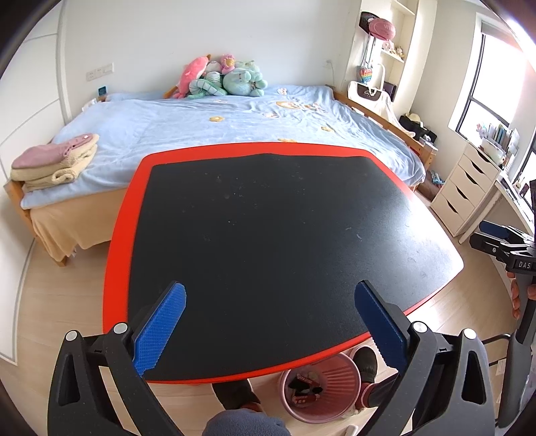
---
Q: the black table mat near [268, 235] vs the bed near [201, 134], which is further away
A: The bed, I'd say.
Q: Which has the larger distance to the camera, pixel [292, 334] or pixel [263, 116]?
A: Pixel [263, 116], by depth.
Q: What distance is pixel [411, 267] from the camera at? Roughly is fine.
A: Roughly 32 centimeters.
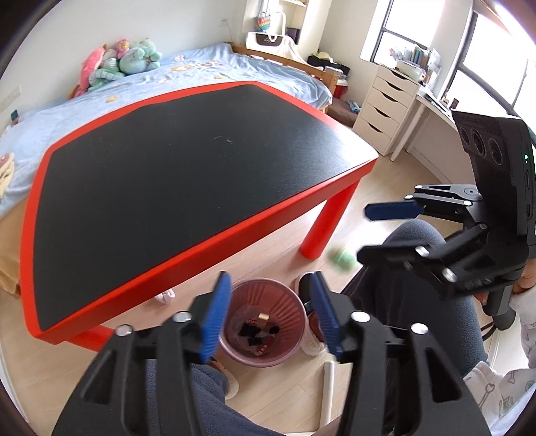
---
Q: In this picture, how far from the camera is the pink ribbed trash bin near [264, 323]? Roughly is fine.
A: That's 59 centimeters.
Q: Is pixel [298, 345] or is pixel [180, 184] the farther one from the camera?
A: Looks like pixel [298, 345].
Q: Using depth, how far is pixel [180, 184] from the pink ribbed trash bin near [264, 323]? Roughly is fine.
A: Approximately 50 centimeters.
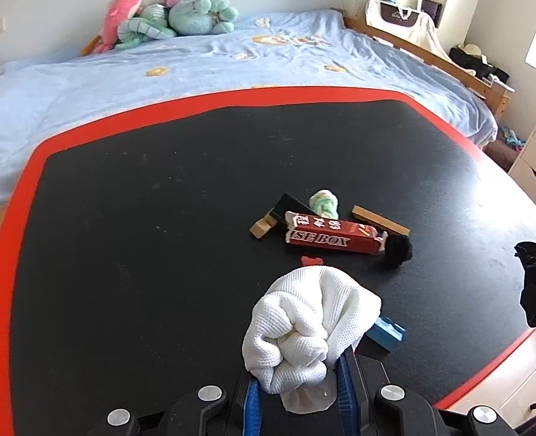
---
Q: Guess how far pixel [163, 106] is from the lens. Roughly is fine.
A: That's 46 centimeters.
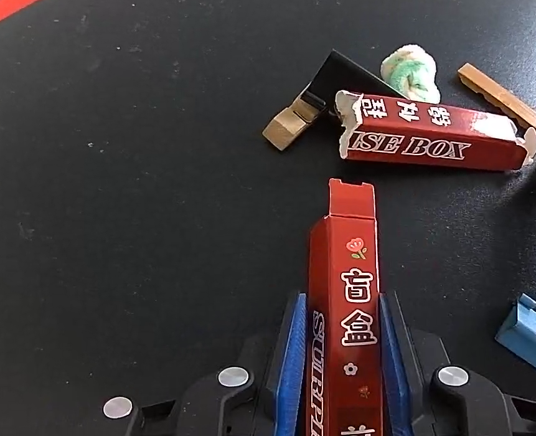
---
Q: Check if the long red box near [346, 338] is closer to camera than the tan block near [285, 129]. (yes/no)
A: Yes
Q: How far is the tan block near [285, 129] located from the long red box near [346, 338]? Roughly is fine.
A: About 9 centimeters apart.
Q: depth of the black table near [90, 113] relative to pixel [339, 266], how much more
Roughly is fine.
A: The black table near [90, 113] is 7 centimeters farther back.
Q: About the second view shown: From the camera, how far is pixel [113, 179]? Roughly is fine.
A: About 25 centimeters from the camera.
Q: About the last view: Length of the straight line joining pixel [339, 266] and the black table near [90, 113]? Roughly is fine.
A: Somewhere around 15 centimeters.
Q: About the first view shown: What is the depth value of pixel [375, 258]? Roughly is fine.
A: The depth is 33 centimeters.
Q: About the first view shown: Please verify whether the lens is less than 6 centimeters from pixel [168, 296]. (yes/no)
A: No
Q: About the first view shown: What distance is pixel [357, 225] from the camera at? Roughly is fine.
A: It's roughly 38 centimeters from the lens.
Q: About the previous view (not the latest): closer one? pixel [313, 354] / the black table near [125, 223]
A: Pixel [313, 354] is the nearer one.
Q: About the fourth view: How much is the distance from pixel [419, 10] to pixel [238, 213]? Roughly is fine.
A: Just about 17 centimeters.
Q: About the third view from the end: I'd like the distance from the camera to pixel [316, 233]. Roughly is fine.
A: Around 67 centimeters.
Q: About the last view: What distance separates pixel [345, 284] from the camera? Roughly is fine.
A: It's roughly 12 centimeters from the lens.
